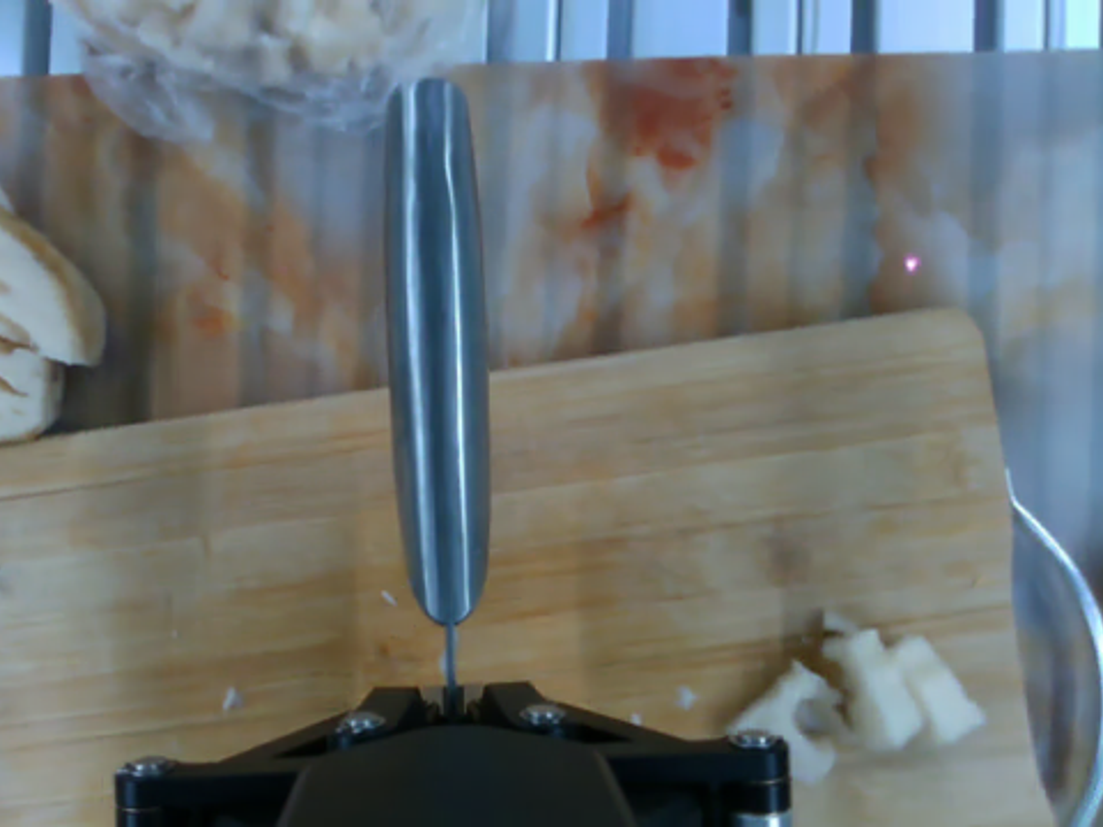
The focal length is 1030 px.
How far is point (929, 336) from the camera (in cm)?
32.5
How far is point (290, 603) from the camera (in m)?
0.336
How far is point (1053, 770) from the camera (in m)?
0.336
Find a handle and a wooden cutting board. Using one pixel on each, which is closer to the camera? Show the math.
Handle: at (435, 244), depth ≈ 16.0 cm
Wooden cutting board: at (752, 481), depth ≈ 32.7 cm
Compare the depths: 16.0 < 32.7
Closer to the camera: handle
